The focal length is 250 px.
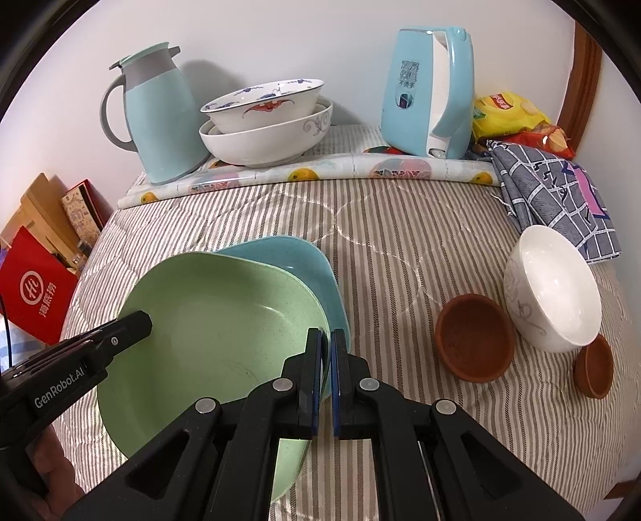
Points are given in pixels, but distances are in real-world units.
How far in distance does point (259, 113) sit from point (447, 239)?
254 millimetres

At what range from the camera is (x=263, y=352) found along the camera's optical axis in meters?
0.148

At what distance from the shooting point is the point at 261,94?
330mm

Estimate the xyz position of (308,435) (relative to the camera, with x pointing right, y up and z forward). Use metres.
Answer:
(-0.005, -0.049, 0.063)

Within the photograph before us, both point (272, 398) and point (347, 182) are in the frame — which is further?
point (347, 182)

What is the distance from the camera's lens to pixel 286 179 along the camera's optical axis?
0.289 meters

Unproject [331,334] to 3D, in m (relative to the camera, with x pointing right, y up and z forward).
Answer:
(0.003, -0.029, 0.114)

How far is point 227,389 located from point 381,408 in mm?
114

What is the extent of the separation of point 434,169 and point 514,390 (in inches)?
10.37

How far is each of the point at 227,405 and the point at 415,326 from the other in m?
0.159

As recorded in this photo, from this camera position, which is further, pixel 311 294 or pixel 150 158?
pixel 150 158

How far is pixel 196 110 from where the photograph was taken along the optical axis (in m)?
0.300

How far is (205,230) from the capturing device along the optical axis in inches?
10.49

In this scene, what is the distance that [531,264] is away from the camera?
0.583 ft

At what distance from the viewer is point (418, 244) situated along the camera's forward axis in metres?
0.234

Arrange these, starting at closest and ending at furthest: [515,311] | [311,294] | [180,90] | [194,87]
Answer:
1. [311,294]
2. [515,311]
3. [180,90]
4. [194,87]

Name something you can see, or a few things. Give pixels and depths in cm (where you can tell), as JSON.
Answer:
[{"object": "small brown dish", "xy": [594, 370]}, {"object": "green plate", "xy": [208, 320], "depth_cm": 15.4}, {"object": "striped cover", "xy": [400, 240], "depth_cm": 23.9}, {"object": "brown bowl", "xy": [474, 336], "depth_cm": 16.8}, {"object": "white bowl", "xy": [552, 289]}, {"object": "blue plate", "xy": [304, 264], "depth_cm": 19.9}]

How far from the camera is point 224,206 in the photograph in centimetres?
28.4
